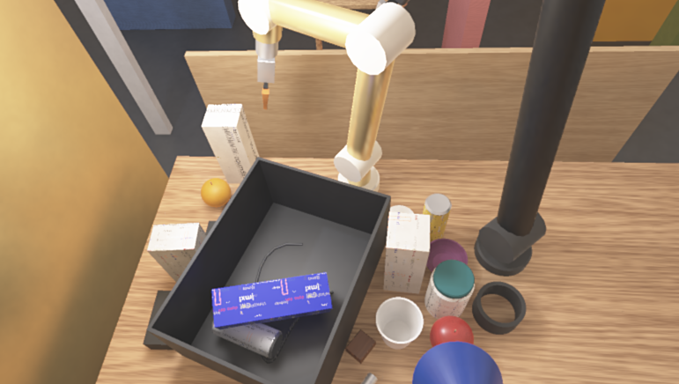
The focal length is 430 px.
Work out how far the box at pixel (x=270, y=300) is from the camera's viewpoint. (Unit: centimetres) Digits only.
79.5
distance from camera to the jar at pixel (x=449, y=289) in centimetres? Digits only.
76.9
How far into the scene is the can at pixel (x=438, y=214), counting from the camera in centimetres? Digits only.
86.0
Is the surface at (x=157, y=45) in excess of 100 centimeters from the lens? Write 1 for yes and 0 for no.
1
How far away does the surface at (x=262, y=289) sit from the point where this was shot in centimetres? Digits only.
80.1
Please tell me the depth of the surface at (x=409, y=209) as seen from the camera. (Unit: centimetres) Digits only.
100.3
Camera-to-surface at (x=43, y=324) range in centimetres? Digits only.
79.7
